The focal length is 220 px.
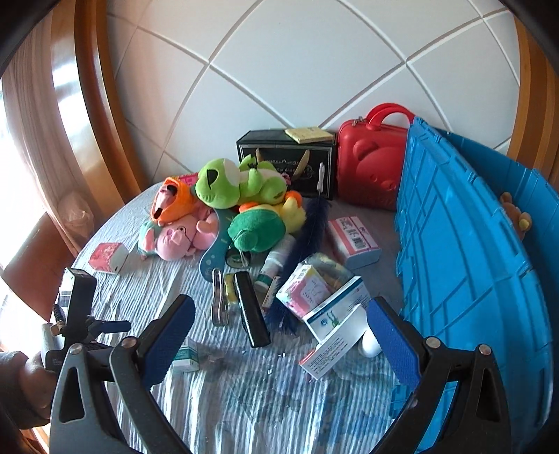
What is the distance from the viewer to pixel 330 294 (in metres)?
0.368

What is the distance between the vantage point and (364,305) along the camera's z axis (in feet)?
1.135

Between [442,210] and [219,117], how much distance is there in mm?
706

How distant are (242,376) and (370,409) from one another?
0.742ft

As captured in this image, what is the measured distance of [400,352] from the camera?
2.75 inches

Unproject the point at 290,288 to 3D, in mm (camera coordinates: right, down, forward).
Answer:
(18, 84, 341)

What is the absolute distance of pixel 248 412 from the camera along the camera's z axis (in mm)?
260

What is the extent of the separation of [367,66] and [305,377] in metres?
0.748

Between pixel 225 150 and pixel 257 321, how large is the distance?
2.033ft

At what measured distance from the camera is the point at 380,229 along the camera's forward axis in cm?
52.3

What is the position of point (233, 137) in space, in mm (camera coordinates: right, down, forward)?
(-160, -349, 689)

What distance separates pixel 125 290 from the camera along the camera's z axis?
441 millimetres

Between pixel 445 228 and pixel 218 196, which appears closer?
pixel 445 228

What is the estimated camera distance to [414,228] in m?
0.279

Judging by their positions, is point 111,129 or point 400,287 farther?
point 111,129

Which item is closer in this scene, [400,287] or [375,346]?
[375,346]

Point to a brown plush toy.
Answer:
(517, 216)

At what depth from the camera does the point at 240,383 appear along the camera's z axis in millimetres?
297
